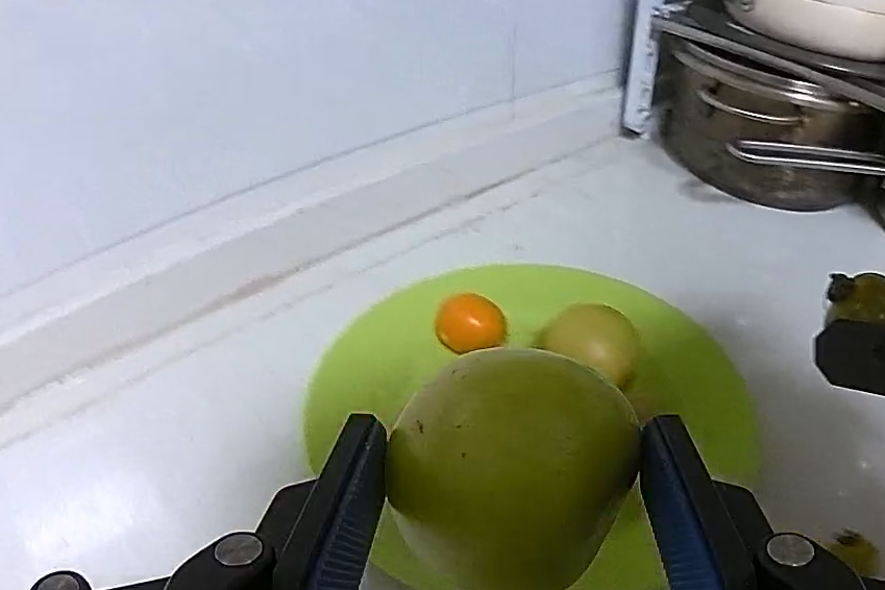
The width across the large green fruit works out to 42 millimetres.
